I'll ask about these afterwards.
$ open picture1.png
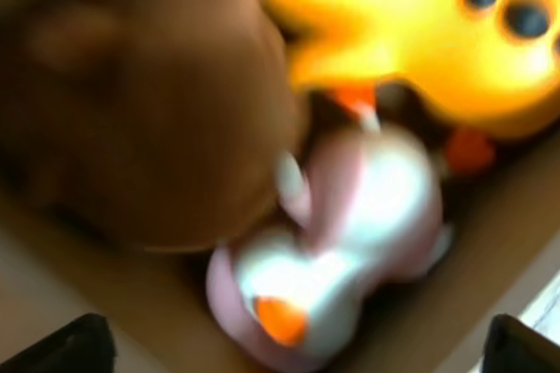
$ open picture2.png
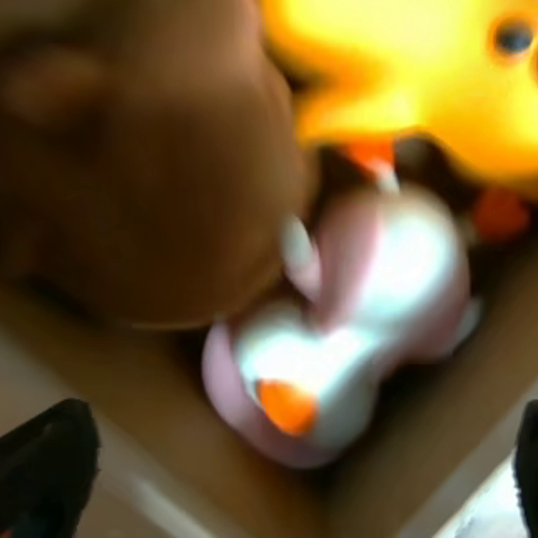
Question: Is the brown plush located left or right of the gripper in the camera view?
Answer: left

